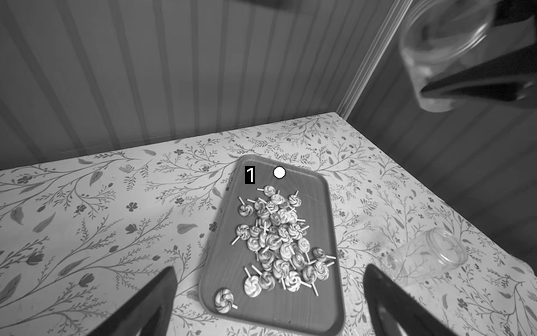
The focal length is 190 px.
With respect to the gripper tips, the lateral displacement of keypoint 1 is 26 mm to the right.
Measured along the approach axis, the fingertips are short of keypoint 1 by 342 mm.
